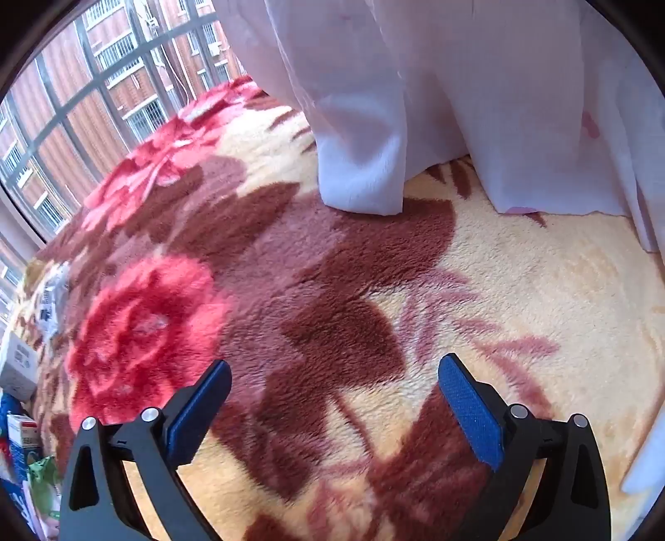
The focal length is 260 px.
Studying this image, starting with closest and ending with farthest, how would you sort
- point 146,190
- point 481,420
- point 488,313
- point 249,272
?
1. point 481,420
2. point 488,313
3. point 249,272
4. point 146,190

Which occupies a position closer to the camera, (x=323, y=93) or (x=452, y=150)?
(x=323, y=93)

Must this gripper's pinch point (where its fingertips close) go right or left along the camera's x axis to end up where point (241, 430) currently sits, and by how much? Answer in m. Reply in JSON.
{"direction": "left", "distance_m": 0.050}

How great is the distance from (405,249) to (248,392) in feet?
0.408

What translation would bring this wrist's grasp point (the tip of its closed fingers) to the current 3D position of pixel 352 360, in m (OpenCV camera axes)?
(0.008, 0.000, -0.003)

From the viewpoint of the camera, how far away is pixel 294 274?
0.156m

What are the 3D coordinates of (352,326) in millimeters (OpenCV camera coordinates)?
(9, 20, 135)

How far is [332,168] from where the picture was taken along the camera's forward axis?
0.172 meters

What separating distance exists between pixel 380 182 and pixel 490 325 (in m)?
0.109

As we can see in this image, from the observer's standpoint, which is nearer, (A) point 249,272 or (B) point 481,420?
(B) point 481,420

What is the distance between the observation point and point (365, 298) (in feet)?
0.467

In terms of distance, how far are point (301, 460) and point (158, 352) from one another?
4.55 inches

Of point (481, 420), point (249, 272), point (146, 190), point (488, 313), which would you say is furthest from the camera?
point (146, 190)

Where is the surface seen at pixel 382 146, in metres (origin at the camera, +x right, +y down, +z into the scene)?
(0.030, -0.089, 0.141)

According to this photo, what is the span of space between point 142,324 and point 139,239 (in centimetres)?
10.5

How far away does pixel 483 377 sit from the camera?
106 mm

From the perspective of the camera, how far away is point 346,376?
0.122 m

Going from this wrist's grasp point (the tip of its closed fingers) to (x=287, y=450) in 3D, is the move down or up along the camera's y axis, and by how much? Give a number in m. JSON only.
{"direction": "down", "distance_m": 0.042}

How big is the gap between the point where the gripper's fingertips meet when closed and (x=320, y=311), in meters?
0.029

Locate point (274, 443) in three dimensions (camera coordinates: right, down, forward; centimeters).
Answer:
(-3.0, 7.7, 10.9)

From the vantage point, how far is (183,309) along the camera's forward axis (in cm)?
15.1

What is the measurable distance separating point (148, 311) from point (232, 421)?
10.6 centimetres

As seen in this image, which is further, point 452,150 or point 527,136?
point 452,150

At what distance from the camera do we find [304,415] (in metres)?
0.115

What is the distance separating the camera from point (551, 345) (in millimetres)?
103

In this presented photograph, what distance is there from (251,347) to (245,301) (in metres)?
0.030

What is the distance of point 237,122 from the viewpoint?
0.260m
